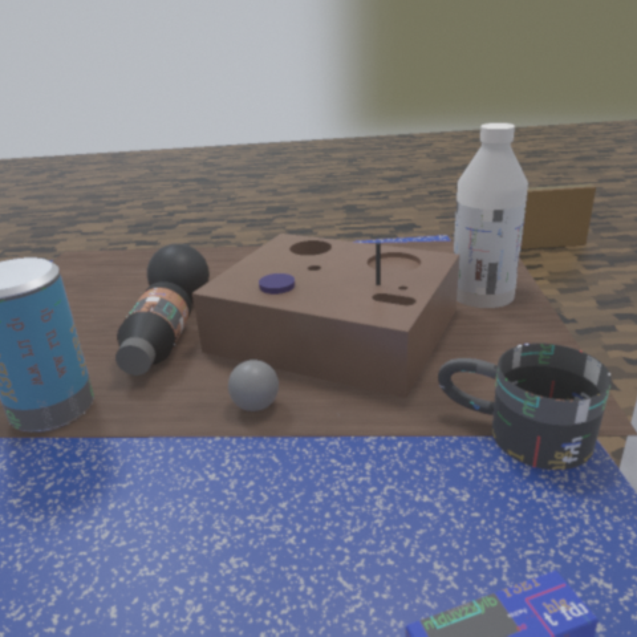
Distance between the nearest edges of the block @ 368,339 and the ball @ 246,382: 3.4cm
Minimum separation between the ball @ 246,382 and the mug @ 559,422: 12.3cm
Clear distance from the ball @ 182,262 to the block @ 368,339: 5.2cm
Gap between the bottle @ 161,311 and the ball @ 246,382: 7.8cm
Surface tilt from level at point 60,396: 90°
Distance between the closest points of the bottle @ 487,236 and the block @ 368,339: 1.7cm
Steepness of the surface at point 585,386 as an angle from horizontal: 89°
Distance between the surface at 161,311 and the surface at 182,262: 9.3cm
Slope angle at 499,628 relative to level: 0°
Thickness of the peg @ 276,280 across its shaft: 3.3cm
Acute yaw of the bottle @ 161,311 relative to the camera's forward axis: 4°
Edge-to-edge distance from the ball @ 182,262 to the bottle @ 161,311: 2.4cm
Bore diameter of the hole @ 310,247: 4.5cm
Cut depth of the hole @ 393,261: 0.6cm
